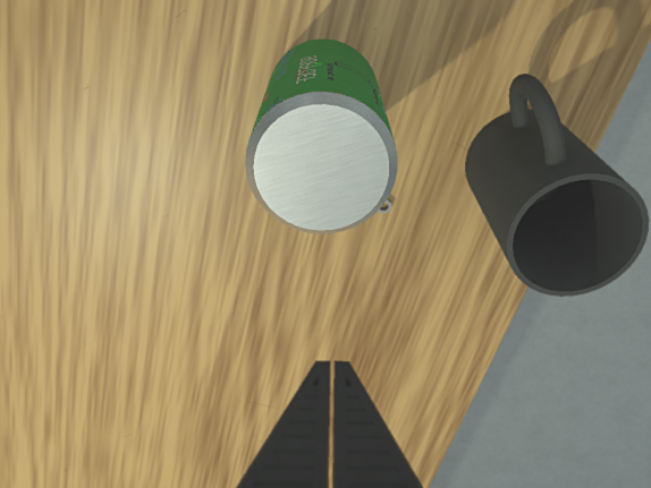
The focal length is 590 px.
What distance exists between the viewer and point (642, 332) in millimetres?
1411

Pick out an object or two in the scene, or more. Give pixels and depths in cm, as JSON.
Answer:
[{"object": "nut", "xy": [387, 207], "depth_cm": 39.3}, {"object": "mug", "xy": [568, 217], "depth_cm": 35.7}, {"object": "can", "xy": [322, 140], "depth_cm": 24.6}]

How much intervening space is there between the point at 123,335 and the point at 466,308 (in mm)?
259

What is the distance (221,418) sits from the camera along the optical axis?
493 mm

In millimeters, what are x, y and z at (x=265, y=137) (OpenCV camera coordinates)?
(-25, -44, 245)

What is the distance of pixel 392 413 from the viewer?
1.609ft

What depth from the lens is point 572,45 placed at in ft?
1.126

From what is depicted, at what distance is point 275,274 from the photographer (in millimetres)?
423

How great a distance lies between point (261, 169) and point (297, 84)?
0.041 metres

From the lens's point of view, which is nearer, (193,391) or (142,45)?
(142,45)

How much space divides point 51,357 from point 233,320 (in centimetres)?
14.6

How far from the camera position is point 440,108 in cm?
36.2

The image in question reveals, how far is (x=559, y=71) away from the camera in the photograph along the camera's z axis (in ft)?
1.151

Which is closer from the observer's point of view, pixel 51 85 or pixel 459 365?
pixel 51 85

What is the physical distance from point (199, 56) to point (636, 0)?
0.254 meters

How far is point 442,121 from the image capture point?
367 mm

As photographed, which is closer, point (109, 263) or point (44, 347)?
point (109, 263)

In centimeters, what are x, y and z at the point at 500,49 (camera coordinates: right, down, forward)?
(10.3, -11.5, 34.5)
